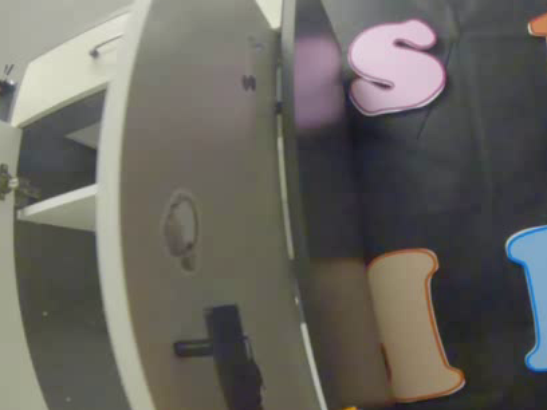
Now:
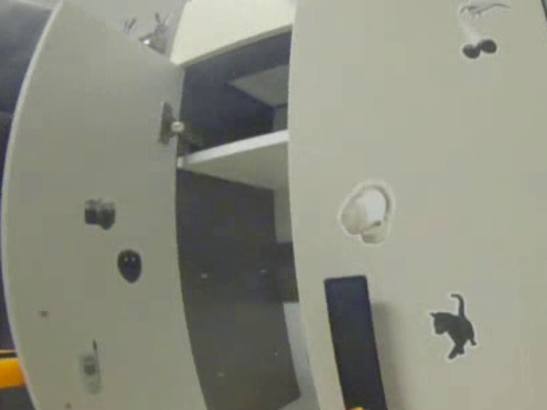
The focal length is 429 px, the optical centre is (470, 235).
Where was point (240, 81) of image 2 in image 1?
[71, 134]
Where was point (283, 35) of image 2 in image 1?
[99, 93]
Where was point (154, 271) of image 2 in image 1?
out of view
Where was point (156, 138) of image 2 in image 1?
out of view
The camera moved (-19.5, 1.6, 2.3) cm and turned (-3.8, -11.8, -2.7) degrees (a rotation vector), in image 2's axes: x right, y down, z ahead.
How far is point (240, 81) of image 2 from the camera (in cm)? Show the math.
In image 1: (71, 134)
Lens distortion: too large to triangulate
Depth by eye ≈ 58.2 cm
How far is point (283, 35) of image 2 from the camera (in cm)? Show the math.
In image 1: (99, 93)
Lens distortion: too large to triangulate
Depth by eye ≈ 47.5 cm
